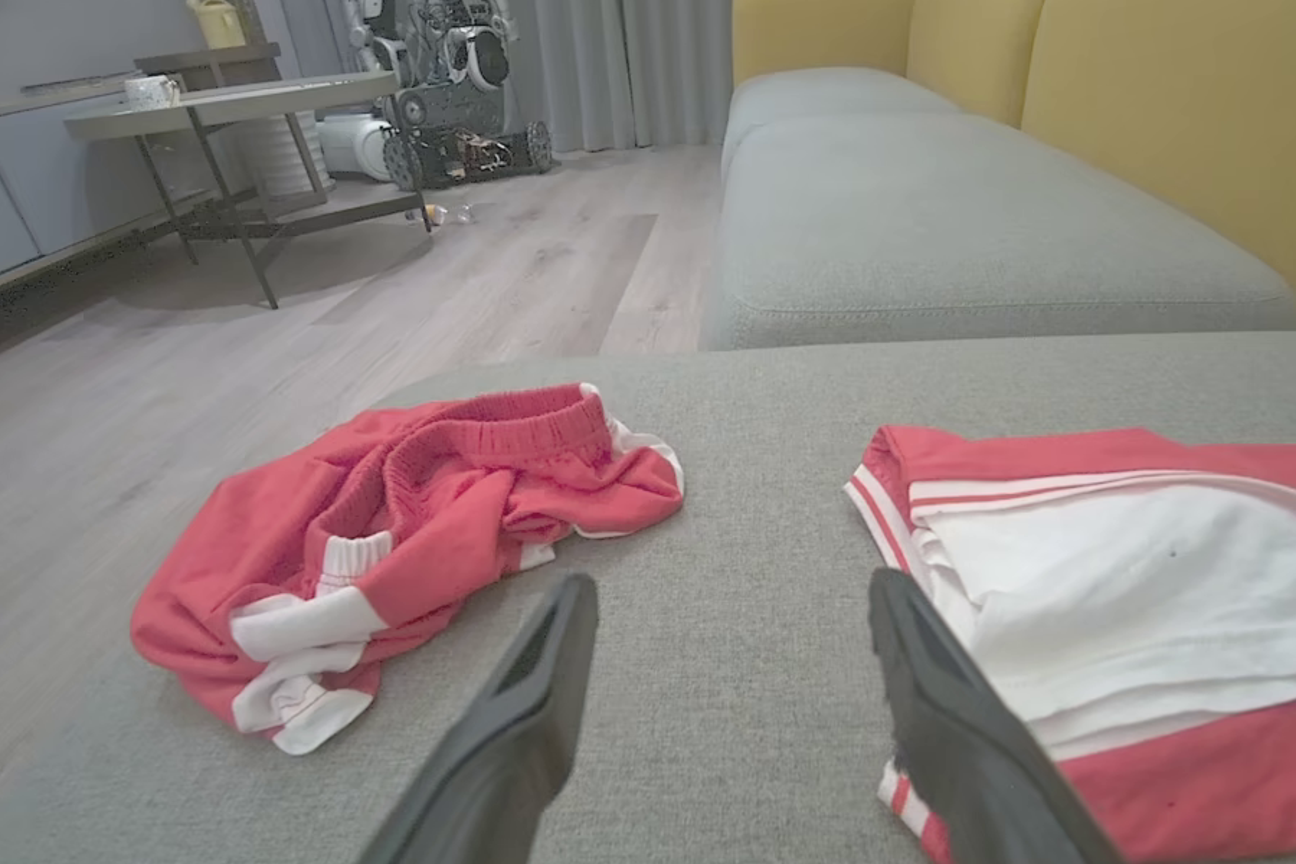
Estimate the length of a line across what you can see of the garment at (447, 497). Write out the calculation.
Actual size ≈ 18.3 cm
Edge pixels: (178, 674), (599, 398)
Apparent size = √((599 − 178)² + (674 − 398)²) = 503 px
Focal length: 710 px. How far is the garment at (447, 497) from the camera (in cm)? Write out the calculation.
Depth = focal length × actual size / apparent size = 710 × 18.3 / 503 = 25.8 cm
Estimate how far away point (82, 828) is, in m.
0.221
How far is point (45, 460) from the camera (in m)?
1.187
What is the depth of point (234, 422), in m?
1.259
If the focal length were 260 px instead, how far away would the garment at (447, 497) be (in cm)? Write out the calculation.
Depth = focal length × actual size / apparent size = 260 × 18.3 / 503 = 9.5 cm
